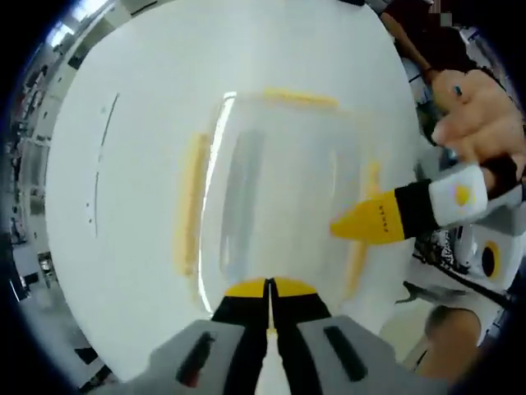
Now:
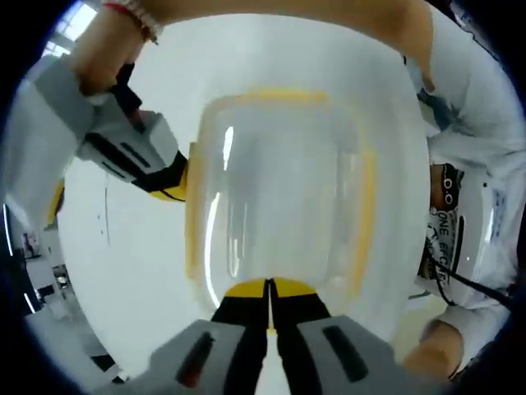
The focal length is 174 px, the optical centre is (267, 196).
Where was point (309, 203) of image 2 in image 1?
[307, 205]
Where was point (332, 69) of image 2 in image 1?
[337, 80]
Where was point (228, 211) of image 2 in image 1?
[226, 208]
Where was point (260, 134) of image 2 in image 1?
[264, 135]
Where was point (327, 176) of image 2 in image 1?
[326, 181]
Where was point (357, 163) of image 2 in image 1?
[354, 170]
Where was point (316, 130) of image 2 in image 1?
[318, 136]
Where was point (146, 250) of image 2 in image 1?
[136, 243]
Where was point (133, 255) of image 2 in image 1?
[122, 248]
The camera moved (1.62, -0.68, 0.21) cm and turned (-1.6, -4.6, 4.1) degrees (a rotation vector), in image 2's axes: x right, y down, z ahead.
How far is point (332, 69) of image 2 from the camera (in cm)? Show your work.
Match in image 1: (337, 80)
Lens distortion: too large to triangulate
Depth by eye ≈ 18.8 cm
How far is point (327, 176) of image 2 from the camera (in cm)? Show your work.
Match in image 1: (326, 181)
Lens distortion: small
With the camera's turn undone = (326, 181) rotated by (1.6, 4.6, -4.1) degrees = (341, 171)
Shift in x = 341 - 327 = 14 px
Pixels from centre = 341 - 267 = 74 px
Depth = (focal length * move right - pixels from centre * move ahead) / shift = (174 * 1.62 - 74 * 0.21) / 14 = (281.88 - 15.54) / 14 = 266.34 / 14 = 19.0 cm
